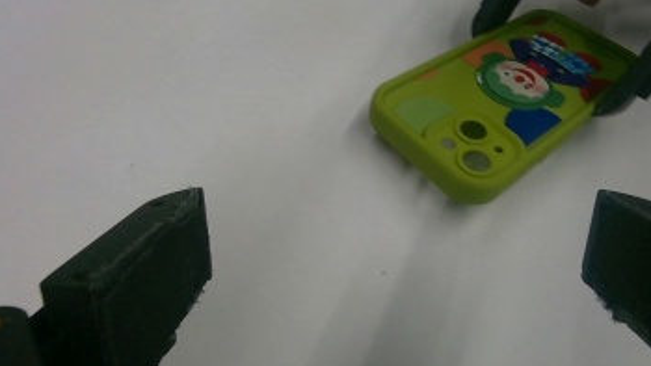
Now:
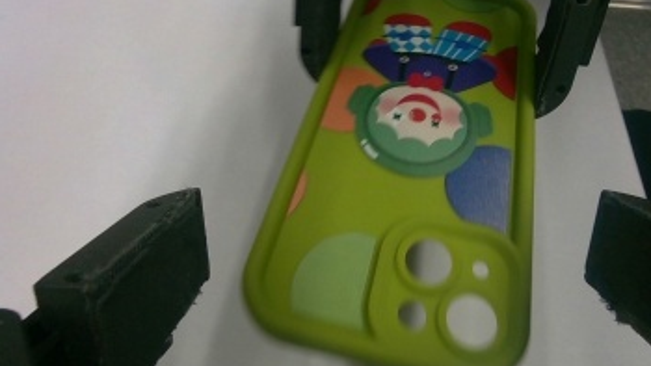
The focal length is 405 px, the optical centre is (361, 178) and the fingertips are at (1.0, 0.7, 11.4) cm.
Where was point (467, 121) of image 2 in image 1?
[547, 96]
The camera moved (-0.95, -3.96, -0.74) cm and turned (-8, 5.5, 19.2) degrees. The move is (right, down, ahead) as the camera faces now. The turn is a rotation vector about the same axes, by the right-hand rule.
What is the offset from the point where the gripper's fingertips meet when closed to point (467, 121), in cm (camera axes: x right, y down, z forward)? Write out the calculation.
Same point in image 1: (547, 96)
Lens distortion: small
With the camera's turn undone = (547, 96) rotated by (8, -5.5, -19.2) degrees = (463, -12)
Disparity in y = -12 - 121 = -133 px
Pixels from centre = -12 - 178 = -190 px
Depth = (focal length · move down - pixels from centre · move ahead) / disparity = (405 · (-3.96) - (-190) · (-0.74)) / (-133) = (-1603.8 - 140.6) / (-133) = -1744.4 / (-133) = 13.1 cm
Right of the camera = (x - centre x) · depth / focal length = (467 - 361) · 13.1 / 405 = 3.4 cm
Down from the camera = (y - centre y) · depth / focal length = (121 - 178) · 13.1 / 405 = -1.8 cm
Offset = (right, down, depth) - fingertips = (3.4, -1.8, 13.1) - (1.0, 0.7, 11.4) = (2.4, -2.5, 1.7) cm
If I closed now, would that point be between the fingertips? no
